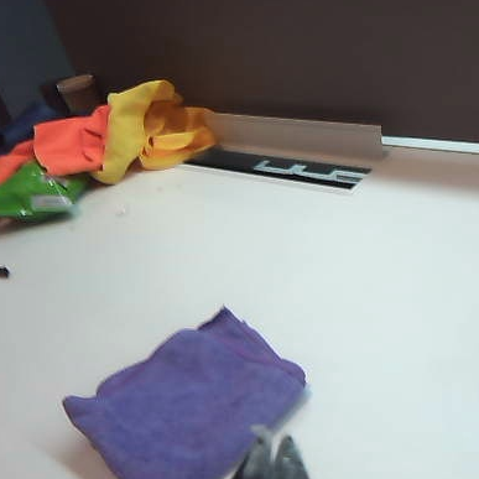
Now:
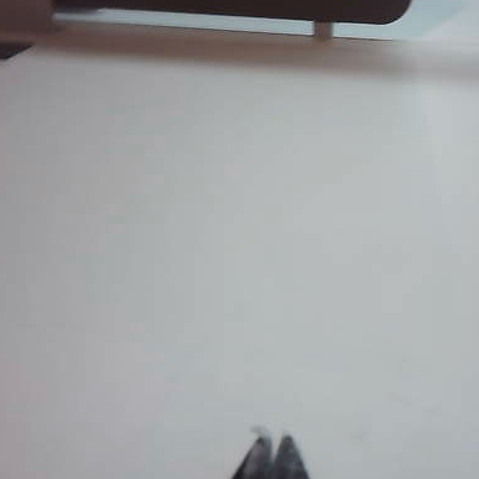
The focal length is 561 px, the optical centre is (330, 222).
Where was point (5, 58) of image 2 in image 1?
[350, 187]
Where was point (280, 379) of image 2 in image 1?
out of view
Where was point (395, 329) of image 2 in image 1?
out of view
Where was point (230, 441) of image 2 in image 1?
out of view
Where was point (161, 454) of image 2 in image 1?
out of view
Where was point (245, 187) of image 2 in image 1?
out of view
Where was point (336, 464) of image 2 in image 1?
out of view
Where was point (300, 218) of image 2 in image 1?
out of view
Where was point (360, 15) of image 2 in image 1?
out of view
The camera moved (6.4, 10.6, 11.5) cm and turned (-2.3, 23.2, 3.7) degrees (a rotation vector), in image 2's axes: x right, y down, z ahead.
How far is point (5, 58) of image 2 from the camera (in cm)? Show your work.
In image 1: (350, 187)
Lens distortion: small
Without the rotation = (350, 187) rotated by (2.3, -23.2, -3.7) degrees = (109, 167)
Parallax in y = 167 - 58 = 109 px
Pixels from centre = 167 - 222 = -55 px
Depth = (focal length · move down - pixels from centre · move ahead) / parallax = (561 · 10.6 - (-55) · 11.5) / 109 = (5946.6 - (-632.5)) / 109 = 6579.1 / 109 = 60.4 cm
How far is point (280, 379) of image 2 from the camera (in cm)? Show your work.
In image 1: out of view, so can't triangulate
Depth ≈ 26.1 cm
